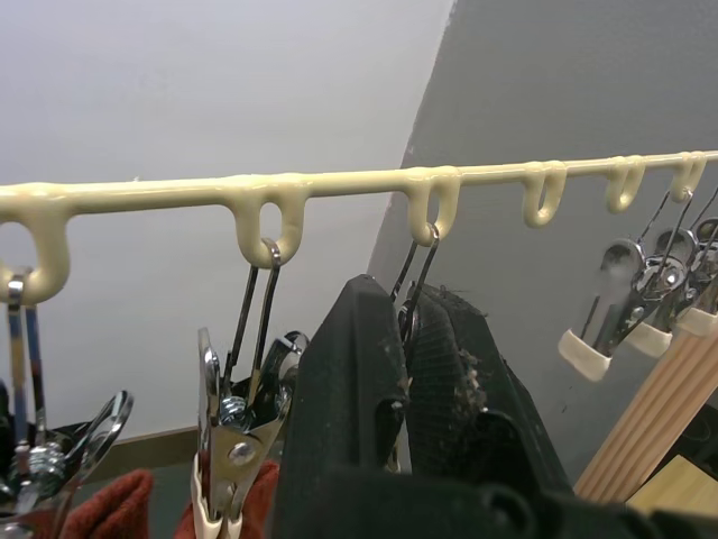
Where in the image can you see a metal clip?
(412, 270)

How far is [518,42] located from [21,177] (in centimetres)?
78.7

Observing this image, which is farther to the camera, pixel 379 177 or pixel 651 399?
pixel 651 399

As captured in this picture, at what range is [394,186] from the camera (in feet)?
0.346

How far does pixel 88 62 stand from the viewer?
0.604 m

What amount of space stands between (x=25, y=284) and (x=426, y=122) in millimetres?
850

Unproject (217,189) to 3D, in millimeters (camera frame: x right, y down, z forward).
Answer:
(-33, -19, 104)

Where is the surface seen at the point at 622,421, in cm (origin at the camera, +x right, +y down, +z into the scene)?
(26.6, 15.1, 43.8)

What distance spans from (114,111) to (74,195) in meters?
0.662

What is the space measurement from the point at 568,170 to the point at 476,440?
111 mm

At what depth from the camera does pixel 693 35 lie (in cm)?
51.7

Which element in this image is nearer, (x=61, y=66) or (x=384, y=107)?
(x=61, y=66)

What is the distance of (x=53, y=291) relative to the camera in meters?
0.102

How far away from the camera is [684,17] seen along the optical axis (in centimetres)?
52.1

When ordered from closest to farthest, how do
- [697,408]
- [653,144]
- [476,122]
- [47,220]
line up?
1. [47,220]
2. [697,408]
3. [653,144]
4. [476,122]

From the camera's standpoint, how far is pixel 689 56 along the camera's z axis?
524mm

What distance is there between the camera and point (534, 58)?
0.690 meters

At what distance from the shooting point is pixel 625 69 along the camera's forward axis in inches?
22.49
